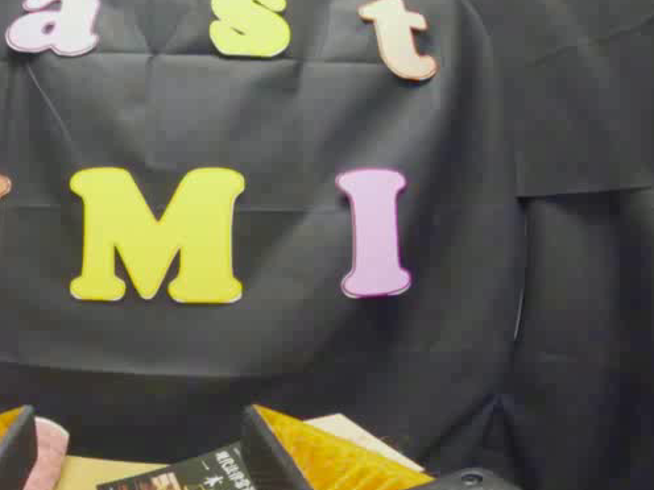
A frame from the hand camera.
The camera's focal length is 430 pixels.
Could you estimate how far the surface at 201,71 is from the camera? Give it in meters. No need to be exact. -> About 0.82 meters from the camera.
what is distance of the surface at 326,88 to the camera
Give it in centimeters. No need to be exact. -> Somewhere near 92 centimeters.
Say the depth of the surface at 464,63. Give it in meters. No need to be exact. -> The depth is 1.02 meters.
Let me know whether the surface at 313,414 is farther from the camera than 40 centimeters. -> yes
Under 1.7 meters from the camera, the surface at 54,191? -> yes
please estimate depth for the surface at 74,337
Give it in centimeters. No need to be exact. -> It's 72 centimeters away.
